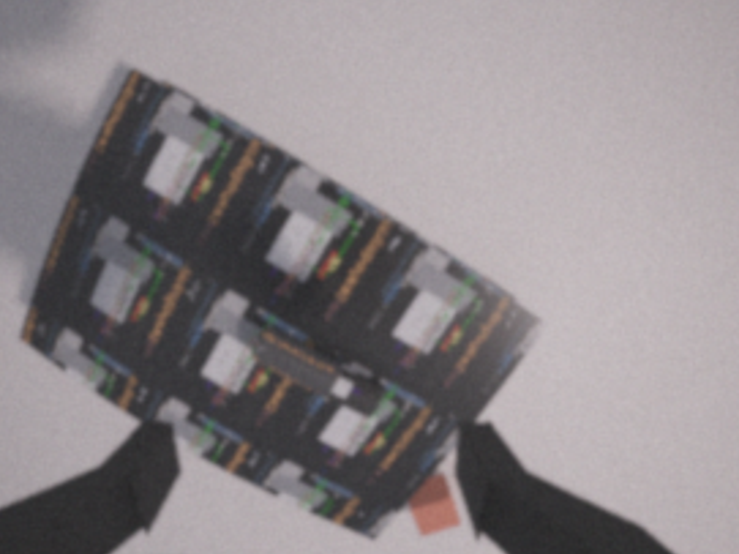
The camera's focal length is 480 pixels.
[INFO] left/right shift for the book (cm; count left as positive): +3
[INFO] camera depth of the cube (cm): 21
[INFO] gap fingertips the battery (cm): 6
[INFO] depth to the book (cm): 17
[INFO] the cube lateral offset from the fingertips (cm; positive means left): -5
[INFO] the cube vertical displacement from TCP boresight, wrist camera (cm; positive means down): +9
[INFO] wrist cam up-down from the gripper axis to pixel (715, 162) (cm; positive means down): -8
